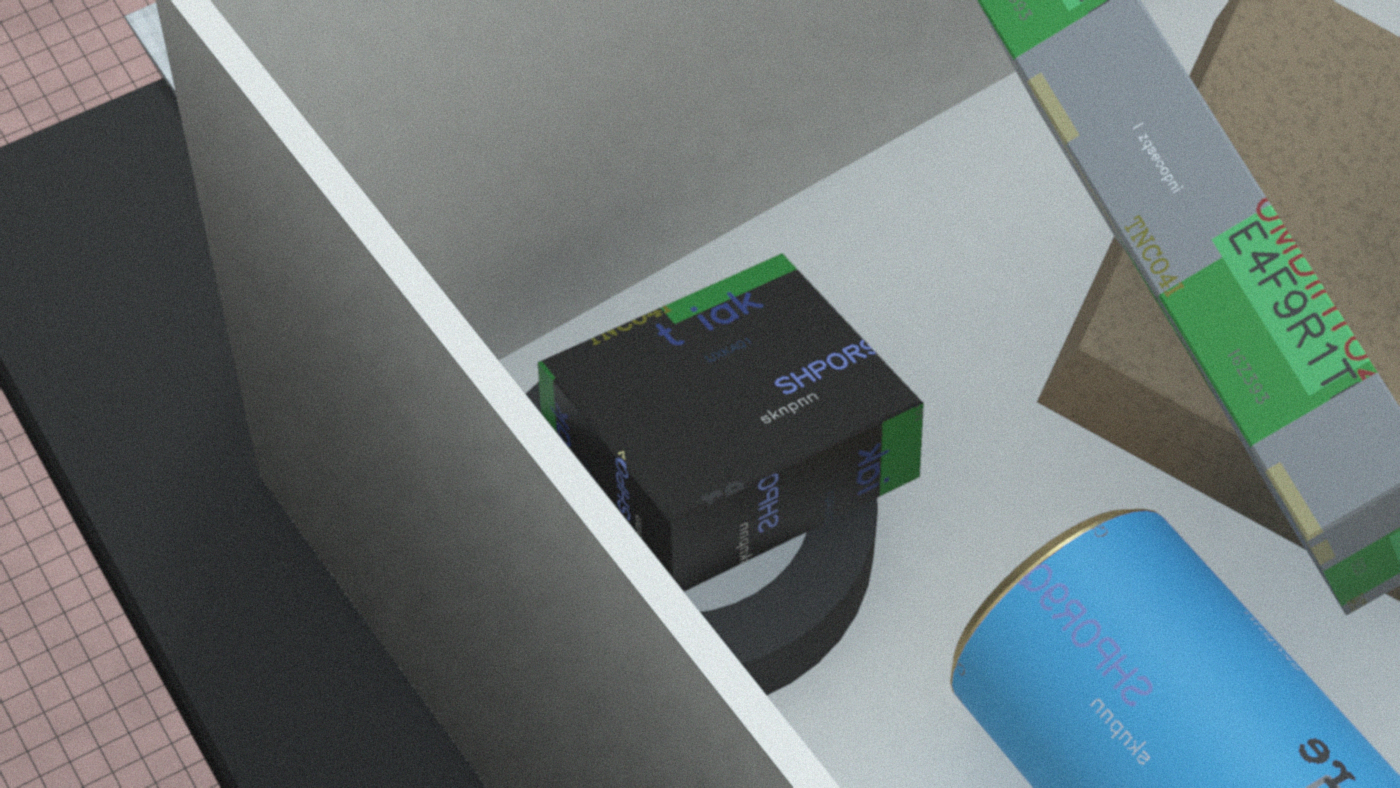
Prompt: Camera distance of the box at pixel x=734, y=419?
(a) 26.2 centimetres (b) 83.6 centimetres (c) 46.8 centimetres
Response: (b) 83.6 centimetres

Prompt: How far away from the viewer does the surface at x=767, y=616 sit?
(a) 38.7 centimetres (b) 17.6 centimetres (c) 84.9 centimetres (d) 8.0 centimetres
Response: (c) 84.9 centimetres

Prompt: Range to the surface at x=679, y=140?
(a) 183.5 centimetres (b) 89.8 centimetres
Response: (b) 89.8 centimetres

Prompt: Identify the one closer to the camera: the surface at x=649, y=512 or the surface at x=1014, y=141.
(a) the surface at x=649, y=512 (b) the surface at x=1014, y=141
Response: (a) the surface at x=649, y=512

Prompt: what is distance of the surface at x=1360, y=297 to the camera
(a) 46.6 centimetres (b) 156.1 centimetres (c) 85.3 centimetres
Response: (c) 85.3 centimetres

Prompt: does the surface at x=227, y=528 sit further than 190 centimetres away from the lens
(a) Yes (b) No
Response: (b) No

